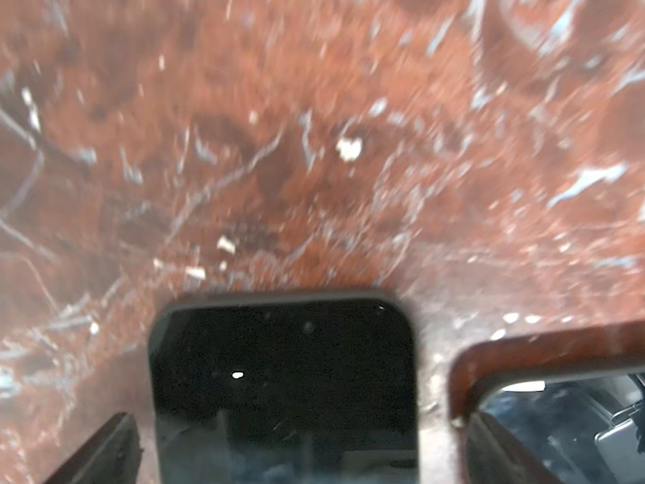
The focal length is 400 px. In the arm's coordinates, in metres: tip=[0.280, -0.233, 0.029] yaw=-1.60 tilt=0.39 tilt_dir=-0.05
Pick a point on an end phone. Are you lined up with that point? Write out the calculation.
End phone: pixel (284, 411)
Spot straight below the gripper: (299, 406)
Offset right in the image: about -0.004 m
Offset up in the image: about -0.001 m
Image right, in the arm's axes = (cos(yaw), sin(yaw)) = (cos(-1.60), sin(-1.60)) = (-0.029, -1.000)
Image up, in the arm's axes = (-sin(yaw), cos(yaw)) = (1.000, -0.029)
Move = offset right * image right + offset up * image up = -0.004 * (-0.029, -1.000) + (-0.001) * (1.000, -0.029) = (-0.001, 0.004) m
Goal = tip + move = (0.280, -0.233) + (-0.001, 0.004) = (0.279, -0.229) m
Distance to move = sqrt((-0.001)^2 + 0.004^2) = 0.004 m
Lined up (within 0.02 m)? 0.004 < 0.02, so yes
